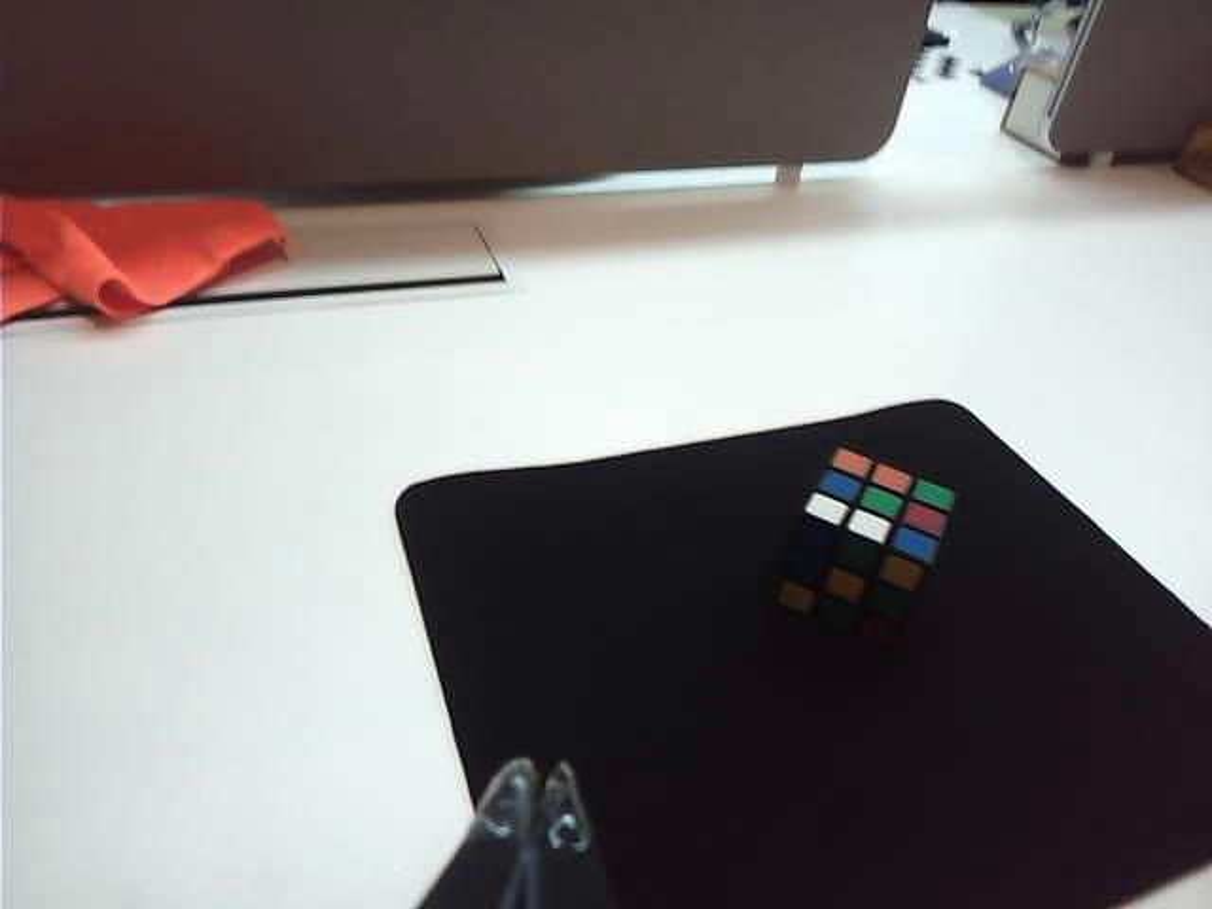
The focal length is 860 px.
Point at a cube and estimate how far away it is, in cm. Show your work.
Position in the image: (873, 521)
Edge pixels: (833, 629), (895, 466)
Size in the image = √((895 - 833)² + (629 - 466)²) = 174 px
Actual size ≈ 8.2 cm
Distance from the camera = focal length · actual size / size in the image = 860 · 8.2 / 174 = 40.5 cm
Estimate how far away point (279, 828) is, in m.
0.306
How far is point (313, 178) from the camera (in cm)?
66.7
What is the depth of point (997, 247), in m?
0.773
